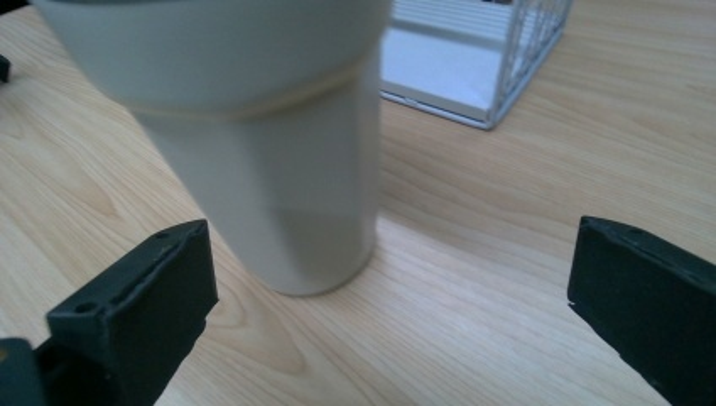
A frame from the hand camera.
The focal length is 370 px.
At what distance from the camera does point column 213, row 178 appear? around 11.2 cm
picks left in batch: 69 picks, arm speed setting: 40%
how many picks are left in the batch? 69 picks
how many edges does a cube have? 12 edges
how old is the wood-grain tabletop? can't tell from the photo
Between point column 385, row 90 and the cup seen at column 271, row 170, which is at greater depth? point column 385, row 90
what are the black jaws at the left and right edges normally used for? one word gripping
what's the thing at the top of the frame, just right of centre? a pale wire basket
